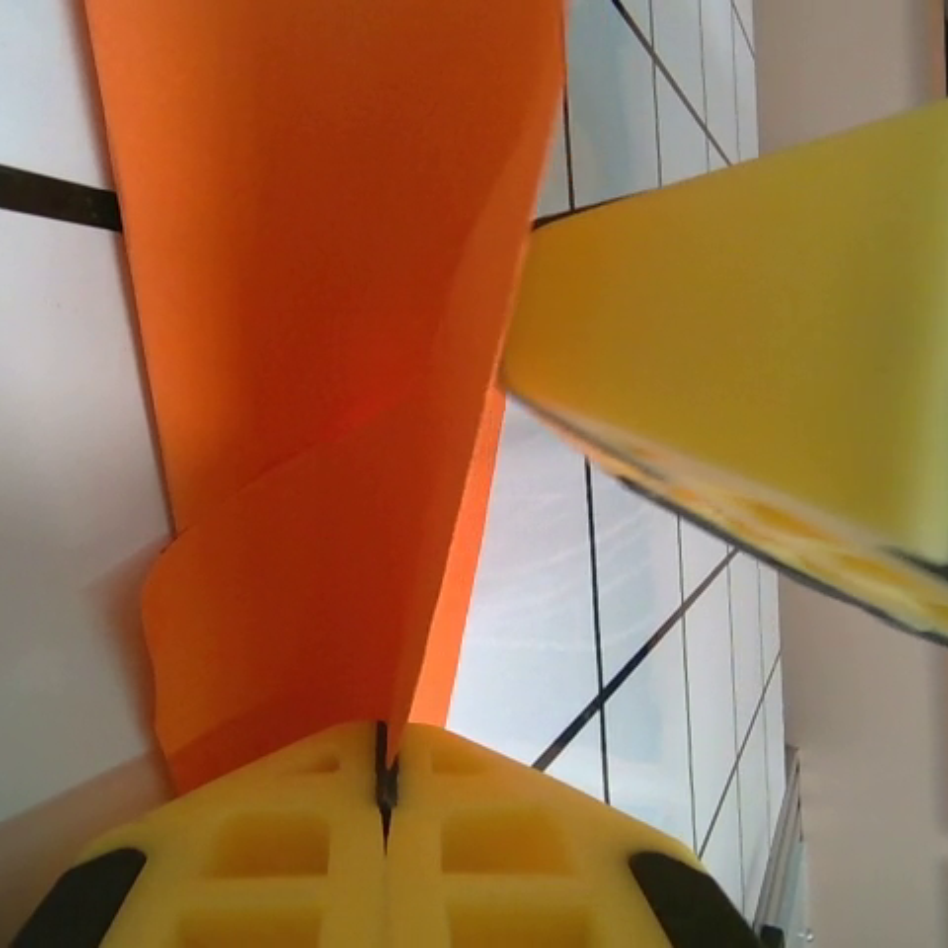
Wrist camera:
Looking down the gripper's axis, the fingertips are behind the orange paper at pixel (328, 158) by 28mm.
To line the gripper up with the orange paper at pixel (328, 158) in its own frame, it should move 7mm left and 65mm up.
